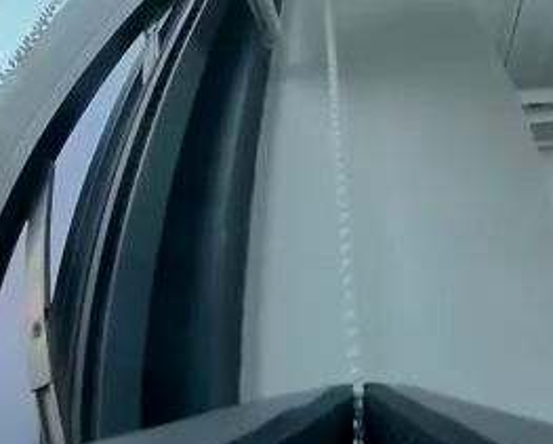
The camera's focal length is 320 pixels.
How far into the scene is the surface at column 371, row 106, counting from the camera? Roughly is fine.
25 cm from the camera.
Taking 15 cm as the threshold, is the surface at column 280, row 64 beyond it from the camera?
yes
How far is the surface at column 268, row 358 from me, looking through this camera? Roughly is fine.
Approximately 20 cm.
How much distance separates the camera from the surface at column 135, row 19? Roughly is fine.
Roughly 33 cm from the viewpoint.
camera to the surface at column 520, row 386 distance pls
Roughly is fine.
13 cm.
please estimate depth for the surface at column 87, row 118
Roughly is fine.
Depth: 33 cm.
Could you tell me how far apart the surface at column 520, row 386 and the surface at column 87, row 118 really are? Roughly is fine.
About 44 cm, straight-line.
distance camera the surface at column 158, row 224
Roughly is fine.
Maybe 21 cm.
